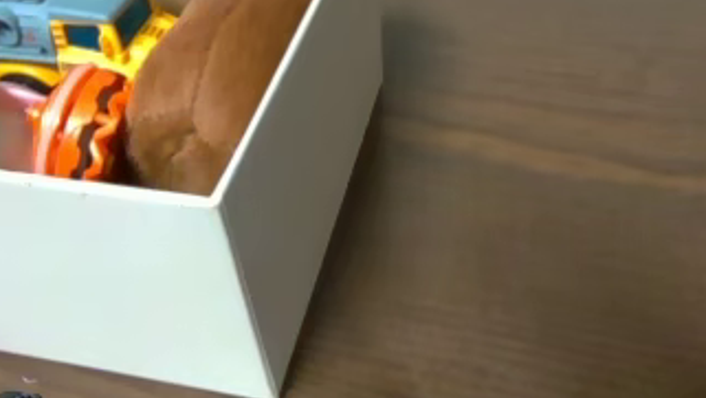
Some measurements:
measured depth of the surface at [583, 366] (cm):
25.1
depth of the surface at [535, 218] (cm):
29.9
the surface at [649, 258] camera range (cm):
28.1
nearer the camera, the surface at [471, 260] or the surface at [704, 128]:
surface at [471, 260]
